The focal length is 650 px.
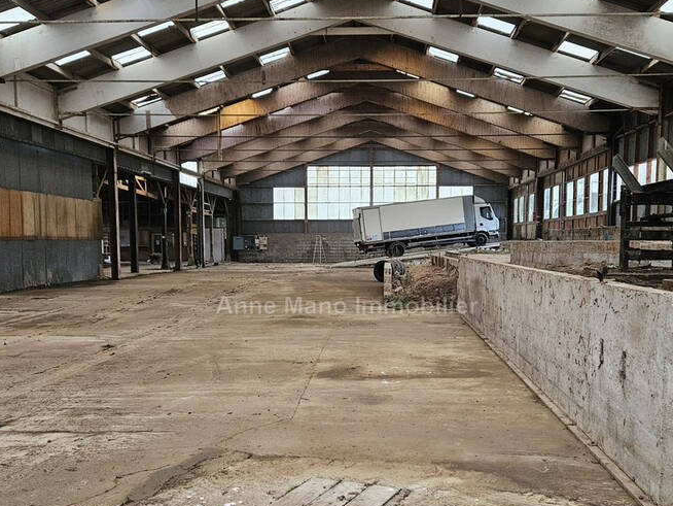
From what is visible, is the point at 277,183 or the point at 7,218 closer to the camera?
the point at 7,218

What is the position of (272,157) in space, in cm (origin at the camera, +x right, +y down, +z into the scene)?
(-384, -568, 3947)

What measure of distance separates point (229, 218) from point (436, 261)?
28.3 m

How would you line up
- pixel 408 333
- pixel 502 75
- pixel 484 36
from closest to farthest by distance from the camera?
pixel 408 333, pixel 484 36, pixel 502 75

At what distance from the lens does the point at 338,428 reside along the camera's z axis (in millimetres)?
4962

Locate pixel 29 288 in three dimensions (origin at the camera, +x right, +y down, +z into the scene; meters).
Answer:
(-8.85, 1.04, 18.78)

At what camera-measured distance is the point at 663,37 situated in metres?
15.9

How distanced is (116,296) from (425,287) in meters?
8.18

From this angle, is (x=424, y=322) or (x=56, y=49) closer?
(x=424, y=322)

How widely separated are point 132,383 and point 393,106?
80.4ft

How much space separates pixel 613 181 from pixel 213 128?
53.6ft

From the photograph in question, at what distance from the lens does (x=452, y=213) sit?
86.1 ft

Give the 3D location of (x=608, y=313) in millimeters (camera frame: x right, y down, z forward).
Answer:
(1811, 406, 4239)

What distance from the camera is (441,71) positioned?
79.5 feet

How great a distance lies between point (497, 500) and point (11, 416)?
160 inches

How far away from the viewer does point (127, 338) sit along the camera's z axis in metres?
9.67

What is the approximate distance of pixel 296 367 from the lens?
7364mm

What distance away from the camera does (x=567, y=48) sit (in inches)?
772

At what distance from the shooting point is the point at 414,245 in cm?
2627

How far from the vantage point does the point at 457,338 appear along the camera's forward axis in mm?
9580

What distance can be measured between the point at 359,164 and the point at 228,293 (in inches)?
993

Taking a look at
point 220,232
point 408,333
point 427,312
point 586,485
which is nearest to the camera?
point 586,485

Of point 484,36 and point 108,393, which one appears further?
point 484,36
